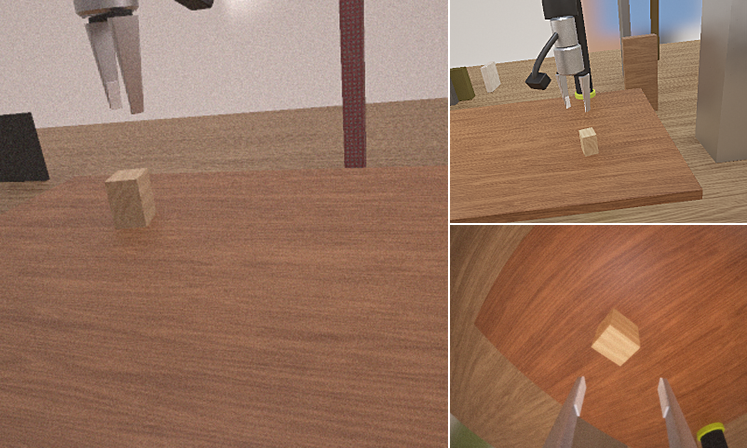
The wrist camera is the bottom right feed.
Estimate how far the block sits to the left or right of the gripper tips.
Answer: Left 0.3 inches.
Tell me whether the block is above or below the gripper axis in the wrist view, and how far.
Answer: Up 0.1 inches.
